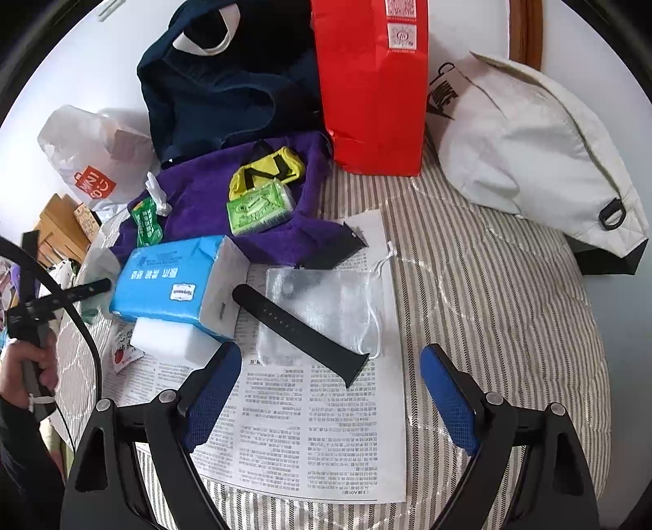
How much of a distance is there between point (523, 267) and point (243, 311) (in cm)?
29.2

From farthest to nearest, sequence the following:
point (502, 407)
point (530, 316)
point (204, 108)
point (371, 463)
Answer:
point (204, 108), point (530, 316), point (371, 463), point (502, 407)

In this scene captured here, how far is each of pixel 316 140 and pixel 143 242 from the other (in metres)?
0.300

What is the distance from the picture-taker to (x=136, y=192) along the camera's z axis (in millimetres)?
410

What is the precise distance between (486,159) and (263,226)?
252 millimetres

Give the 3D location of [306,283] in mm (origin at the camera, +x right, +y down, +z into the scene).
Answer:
(-23, 6, 236)

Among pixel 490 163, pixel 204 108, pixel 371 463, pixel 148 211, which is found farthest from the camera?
pixel 204 108

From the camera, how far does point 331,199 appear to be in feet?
0.966

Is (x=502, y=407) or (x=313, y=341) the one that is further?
(x=313, y=341)

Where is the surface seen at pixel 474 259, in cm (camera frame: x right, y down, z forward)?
(14.3, -1.8, 22.0)

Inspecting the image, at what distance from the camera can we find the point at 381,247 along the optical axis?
0.782 ft

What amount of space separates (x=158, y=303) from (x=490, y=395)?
0.241m

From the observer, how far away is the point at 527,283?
19.6 centimetres

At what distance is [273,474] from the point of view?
14.6 centimetres

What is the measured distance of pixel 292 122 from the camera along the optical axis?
1.028 feet

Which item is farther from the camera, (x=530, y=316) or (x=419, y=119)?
(x=419, y=119)

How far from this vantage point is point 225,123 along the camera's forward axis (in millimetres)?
370

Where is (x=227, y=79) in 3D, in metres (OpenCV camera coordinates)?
(-0.159, -0.306, 0.273)

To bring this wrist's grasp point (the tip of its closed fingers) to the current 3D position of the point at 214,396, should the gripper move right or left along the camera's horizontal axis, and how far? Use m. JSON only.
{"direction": "left", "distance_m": 0.045}

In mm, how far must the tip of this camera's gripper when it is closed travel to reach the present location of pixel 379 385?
75

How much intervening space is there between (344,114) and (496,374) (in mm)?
294

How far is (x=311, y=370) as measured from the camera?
19.2 cm

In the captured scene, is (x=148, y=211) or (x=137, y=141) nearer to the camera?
(x=148, y=211)

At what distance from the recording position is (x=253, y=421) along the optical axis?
0.569ft

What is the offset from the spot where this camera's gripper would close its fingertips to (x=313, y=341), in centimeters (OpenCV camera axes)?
(-1.6, 1.7, 7.5)

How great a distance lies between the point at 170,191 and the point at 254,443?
43.3cm

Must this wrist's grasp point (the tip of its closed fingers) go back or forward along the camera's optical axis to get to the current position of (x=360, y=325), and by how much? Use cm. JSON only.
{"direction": "forward", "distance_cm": 7.6}
